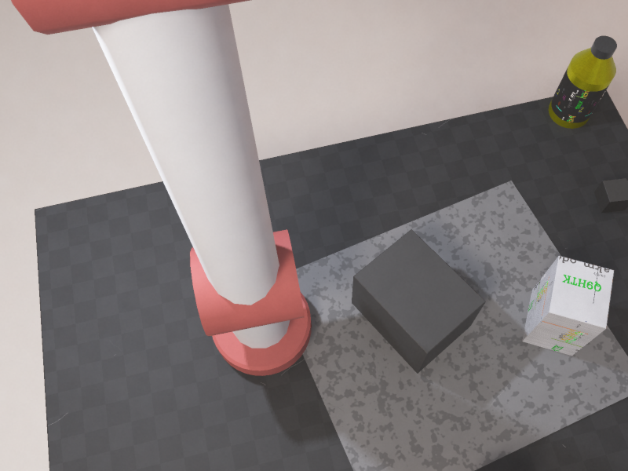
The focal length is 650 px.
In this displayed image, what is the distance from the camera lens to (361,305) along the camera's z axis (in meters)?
0.852

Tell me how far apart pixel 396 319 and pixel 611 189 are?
386 mm

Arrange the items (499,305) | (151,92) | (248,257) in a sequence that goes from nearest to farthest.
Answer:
1. (151,92)
2. (248,257)
3. (499,305)

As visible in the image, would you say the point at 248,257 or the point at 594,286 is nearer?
the point at 248,257

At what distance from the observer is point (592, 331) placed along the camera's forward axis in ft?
2.486

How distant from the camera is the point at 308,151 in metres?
0.995

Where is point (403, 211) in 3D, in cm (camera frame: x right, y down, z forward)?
(13.1, -3.5, 94.5)

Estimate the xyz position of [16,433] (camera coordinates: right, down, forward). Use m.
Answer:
(-0.698, 0.465, 1.524)

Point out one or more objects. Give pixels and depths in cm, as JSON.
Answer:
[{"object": "box", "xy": [415, 300], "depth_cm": 78.0}, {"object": "bottle", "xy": [584, 84], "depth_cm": 91.0}]

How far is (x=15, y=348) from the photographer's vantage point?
5.292ft

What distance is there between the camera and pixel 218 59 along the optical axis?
367mm

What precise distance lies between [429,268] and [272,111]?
120.6 centimetres

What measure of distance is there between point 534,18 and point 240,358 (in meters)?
1.662

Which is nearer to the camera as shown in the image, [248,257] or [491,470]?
[248,257]

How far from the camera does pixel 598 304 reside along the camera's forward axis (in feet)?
2.461

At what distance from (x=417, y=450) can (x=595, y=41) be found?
1.934ft

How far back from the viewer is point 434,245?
918 millimetres

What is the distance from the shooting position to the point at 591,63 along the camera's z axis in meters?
0.893
